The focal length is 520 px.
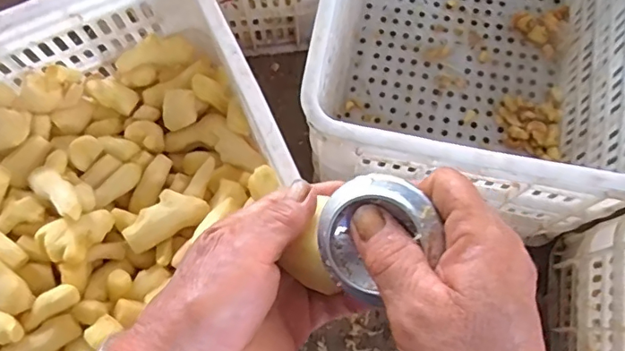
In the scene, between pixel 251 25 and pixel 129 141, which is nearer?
pixel 129 141

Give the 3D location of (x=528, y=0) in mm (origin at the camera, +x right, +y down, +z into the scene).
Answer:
(342, -277, 820)

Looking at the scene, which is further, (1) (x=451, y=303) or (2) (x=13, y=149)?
(2) (x=13, y=149)

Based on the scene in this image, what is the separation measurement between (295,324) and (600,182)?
0.312m

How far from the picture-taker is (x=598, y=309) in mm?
579

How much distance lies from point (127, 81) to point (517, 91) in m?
0.544

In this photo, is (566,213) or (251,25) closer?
(566,213)

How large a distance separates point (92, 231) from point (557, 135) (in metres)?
0.611

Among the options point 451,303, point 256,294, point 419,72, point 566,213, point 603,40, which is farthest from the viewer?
point 419,72

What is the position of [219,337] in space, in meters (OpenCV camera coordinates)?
(-0.040, 0.071, 0.226)

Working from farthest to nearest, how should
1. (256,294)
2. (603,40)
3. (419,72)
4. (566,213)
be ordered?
(419,72)
(603,40)
(566,213)
(256,294)

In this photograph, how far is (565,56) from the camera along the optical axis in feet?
2.529

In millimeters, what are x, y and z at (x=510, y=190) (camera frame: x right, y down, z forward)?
(208, 16, 545)

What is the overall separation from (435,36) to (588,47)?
21.4 centimetres

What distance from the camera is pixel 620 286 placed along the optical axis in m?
0.530

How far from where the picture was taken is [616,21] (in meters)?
0.651

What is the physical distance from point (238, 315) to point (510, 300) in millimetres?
115

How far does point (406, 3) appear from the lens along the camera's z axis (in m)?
0.823

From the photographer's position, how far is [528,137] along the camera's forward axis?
0.731 metres

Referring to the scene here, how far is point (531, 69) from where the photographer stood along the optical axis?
78.5 centimetres

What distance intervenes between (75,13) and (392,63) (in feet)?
1.467

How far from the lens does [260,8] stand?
0.713 meters

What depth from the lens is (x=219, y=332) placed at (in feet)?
0.742
